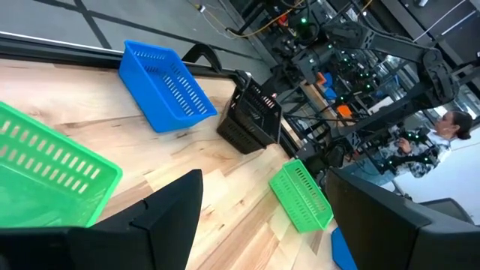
**With a forward move of 470 mm, do the fingertips end up short of where they'd be level with the blue basket at (142, 73)? (yes/no)**
no

**Compared to the blue basket at (142, 73), does the green basket at (304, 202) lie to the left or the right in this wrist-camera image?**
right

**With respect to the picture, does the blue basket at (142, 73) head down or up to reach the green basket at (304, 202)?**
down

